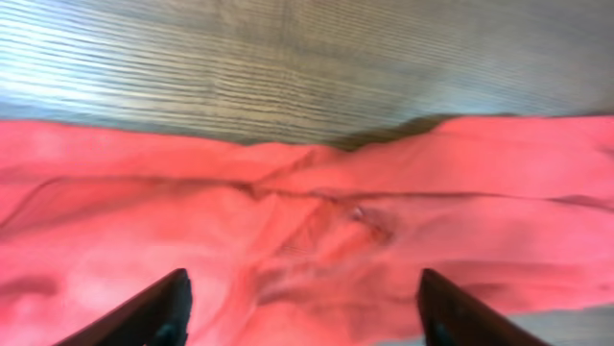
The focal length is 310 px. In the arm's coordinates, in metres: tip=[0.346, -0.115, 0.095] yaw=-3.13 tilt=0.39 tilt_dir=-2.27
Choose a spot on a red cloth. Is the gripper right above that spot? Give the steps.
Red cloth: pixel (303, 229)
Spot straight below the gripper: (265, 206)
Error right in the image ≈ 0.024 m
Error up in the image ≈ -0.017 m
Image right, in the arm's axes = (cos(yaw), sin(yaw)) = (cos(-3.13), sin(-3.13)) = (-1.000, -0.012)
Image up, in the arm's axes = (-sin(yaw), cos(yaw)) = (0.012, -1.000)
Move = error right × image right + error up × image up = 0.024 × (-1.000, -0.012) + (-0.017) × (0.012, -1.000) = (-0.024, 0.017) m
Target = tip + move = (0.346, -0.115) + (-0.024, 0.017) = (0.322, -0.098) m
Length of the move = √((-0.024)² + 0.017²) = 0.029 m
Lined up (within 0.02 m)? 0.029 ≥ 0.02, so no
